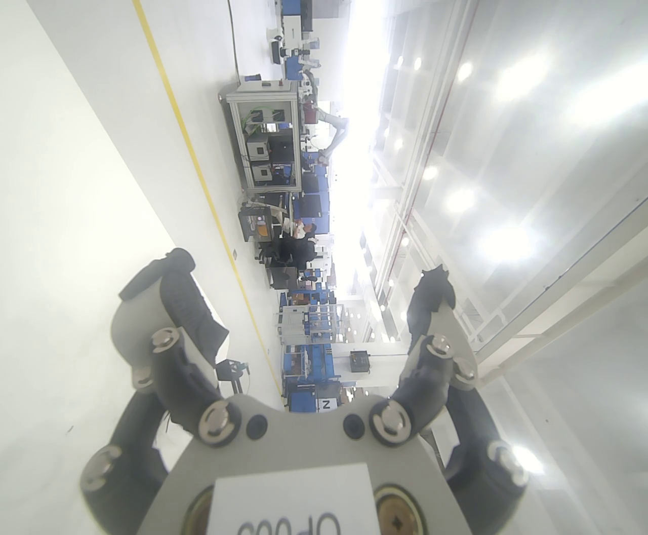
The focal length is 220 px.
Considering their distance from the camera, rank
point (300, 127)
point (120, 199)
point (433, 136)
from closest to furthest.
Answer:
point (120, 199), point (300, 127), point (433, 136)

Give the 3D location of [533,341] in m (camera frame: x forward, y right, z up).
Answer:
(4.266, 4.186, -1.420)

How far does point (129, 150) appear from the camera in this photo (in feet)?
4.458

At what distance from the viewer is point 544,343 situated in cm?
407.7

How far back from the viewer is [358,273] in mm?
7082

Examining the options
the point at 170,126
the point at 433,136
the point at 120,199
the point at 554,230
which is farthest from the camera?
the point at 433,136

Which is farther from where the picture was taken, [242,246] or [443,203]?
[443,203]

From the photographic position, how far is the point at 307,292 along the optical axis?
20.986 ft

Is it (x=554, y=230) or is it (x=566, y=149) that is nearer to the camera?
(x=566, y=149)

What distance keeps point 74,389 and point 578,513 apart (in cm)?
645.0

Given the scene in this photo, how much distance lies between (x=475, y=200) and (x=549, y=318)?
8.025ft

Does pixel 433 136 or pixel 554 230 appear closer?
pixel 554 230

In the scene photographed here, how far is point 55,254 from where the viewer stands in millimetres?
304

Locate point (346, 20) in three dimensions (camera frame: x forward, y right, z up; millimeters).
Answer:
(4262, 659, 4631)

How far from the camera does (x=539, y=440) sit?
424.0 cm

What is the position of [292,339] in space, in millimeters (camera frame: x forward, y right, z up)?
(5958, -509, -1936)

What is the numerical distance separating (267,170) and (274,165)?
0.495ft

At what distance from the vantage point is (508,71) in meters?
3.664

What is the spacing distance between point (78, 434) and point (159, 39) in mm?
2426

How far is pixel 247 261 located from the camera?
11.539 feet

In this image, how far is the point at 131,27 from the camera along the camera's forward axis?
1400 millimetres

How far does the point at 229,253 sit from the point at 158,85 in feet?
5.352

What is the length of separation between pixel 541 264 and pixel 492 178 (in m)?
1.710
